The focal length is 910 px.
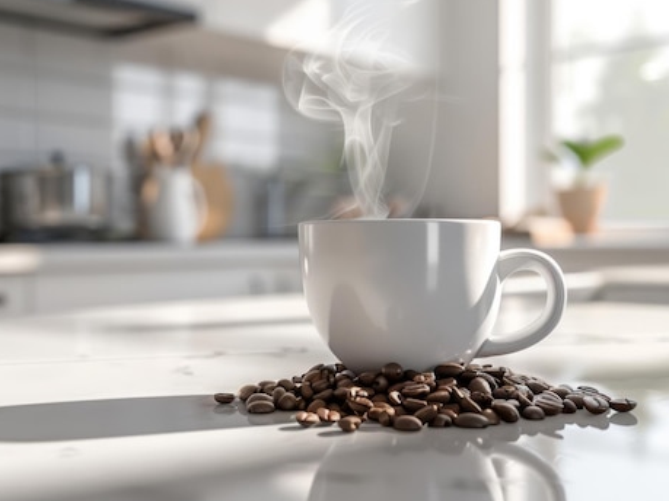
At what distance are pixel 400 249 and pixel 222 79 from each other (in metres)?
3.07

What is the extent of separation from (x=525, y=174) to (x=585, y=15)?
70 cm

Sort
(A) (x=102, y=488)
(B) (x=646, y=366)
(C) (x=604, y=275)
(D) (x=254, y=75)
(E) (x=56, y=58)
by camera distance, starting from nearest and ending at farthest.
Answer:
1. (A) (x=102, y=488)
2. (B) (x=646, y=366)
3. (C) (x=604, y=275)
4. (E) (x=56, y=58)
5. (D) (x=254, y=75)

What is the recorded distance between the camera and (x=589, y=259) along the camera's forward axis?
9.88ft

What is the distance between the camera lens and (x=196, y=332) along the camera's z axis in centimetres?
95

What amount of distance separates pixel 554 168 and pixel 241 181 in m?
1.34

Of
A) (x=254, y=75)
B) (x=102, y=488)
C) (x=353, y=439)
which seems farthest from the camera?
(x=254, y=75)

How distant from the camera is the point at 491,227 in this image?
0.59 m

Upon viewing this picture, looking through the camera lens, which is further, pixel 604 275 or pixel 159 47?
pixel 159 47

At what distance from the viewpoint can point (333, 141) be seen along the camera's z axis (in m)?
4.02

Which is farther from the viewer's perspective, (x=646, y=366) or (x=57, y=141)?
(x=57, y=141)

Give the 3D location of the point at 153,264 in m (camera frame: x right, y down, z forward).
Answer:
(-0.49, 0.04, 2.48)

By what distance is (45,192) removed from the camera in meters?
2.57

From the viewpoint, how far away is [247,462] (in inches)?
16.0

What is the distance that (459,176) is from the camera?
400cm

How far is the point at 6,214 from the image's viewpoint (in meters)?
2.71

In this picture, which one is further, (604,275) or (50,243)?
(50,243)

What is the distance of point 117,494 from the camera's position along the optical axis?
35cm

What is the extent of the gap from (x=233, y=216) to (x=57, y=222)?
41.8 inches

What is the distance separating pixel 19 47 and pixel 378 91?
2.50m

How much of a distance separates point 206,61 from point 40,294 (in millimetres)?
1516

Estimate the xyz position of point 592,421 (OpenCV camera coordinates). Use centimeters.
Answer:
(14, 9, 51)

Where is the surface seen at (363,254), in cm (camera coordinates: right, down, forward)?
(2, 0, 56)
